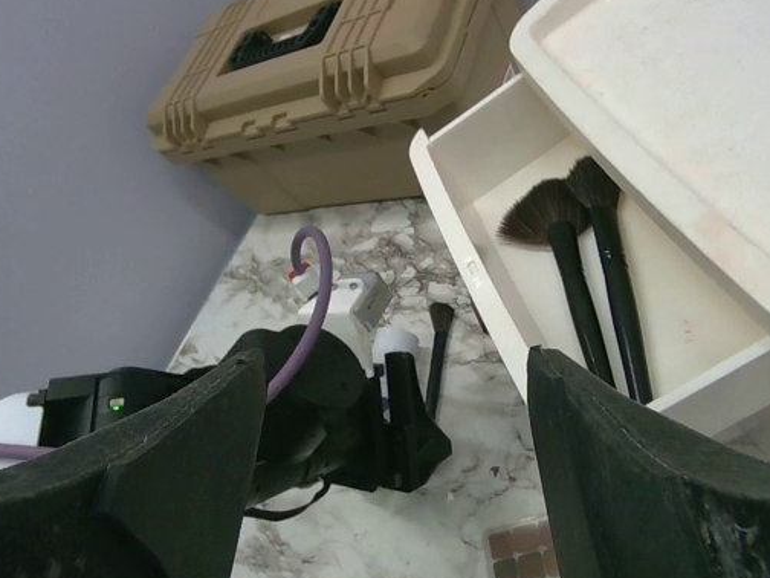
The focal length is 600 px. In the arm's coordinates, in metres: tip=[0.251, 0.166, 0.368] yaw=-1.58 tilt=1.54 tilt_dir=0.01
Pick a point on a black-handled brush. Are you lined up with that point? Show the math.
Black-handled brush: at (592, 184)
Going straight down, the gripper lands at: (552, 499)
Error right in the picture ≈ 0.038 m
Error up in the picture ≈ 0.200 m
Picture right, in the arm's axes = (cos(yaw), sin(yaw)) = (cos(-1.58), sin(-1.58)) = (-0.009, -1.000)
Picture up, in the arm's axes = (-sin(yaw), cos(yaw)) = (1.000, -0.009)
Move = error right * picture right + error up * picture up = 0.038 * (-0.009, -1.000) + 0.200 * (1.000, -0.009) = (0.200, -0.040) m
Goal = tip + move = (0.251, 0.166) + (0.200, -0.040) = (0.451, 0.126) m
Length of the move = sqrt(0.200^2 + (-0.040)^2) = 0.204 m
Lined up (within 0.02 m)? 0.204 >= 0.02, so no
